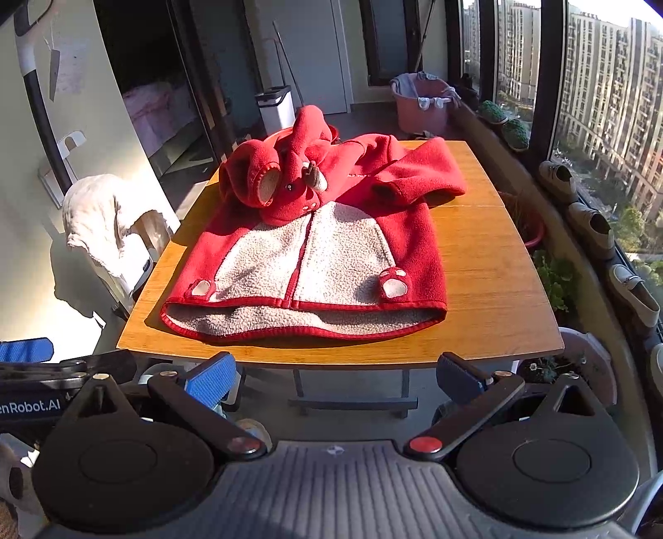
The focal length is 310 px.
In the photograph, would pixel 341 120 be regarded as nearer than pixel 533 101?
No

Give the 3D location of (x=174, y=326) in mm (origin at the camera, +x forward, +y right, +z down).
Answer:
(363, -207, 58)

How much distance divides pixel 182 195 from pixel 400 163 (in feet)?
5.17

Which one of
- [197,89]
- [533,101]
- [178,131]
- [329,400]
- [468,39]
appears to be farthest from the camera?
[178,131]

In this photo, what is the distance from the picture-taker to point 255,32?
1679 mm

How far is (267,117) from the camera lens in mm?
1768

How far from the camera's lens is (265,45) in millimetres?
1758

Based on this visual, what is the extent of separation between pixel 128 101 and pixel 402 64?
192.3 centimetres

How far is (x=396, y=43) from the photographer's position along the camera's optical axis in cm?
177.5

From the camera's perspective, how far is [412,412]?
0.72 meters

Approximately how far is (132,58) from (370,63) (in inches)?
66.42

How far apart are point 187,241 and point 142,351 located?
219 mm

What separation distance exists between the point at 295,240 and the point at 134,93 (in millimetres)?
1813

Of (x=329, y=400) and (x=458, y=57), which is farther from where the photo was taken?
(x=458, y=57)

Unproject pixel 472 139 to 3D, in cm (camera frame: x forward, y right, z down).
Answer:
(158.4, 83.0, -85.4)

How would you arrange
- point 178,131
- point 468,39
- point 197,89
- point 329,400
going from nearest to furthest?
point 329,400 < point 197,89 < point 468,39 < point 178,131

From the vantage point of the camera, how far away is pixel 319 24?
166.7 cm

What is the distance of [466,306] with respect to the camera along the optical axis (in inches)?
13.27

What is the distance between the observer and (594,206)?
77.5cm

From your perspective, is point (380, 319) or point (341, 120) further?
point (341, 120)

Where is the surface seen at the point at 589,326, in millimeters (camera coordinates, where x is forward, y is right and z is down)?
(676, 754, 131)

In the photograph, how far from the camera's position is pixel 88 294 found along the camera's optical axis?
2.007 ft

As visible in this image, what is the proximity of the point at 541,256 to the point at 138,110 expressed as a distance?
2.17 metres
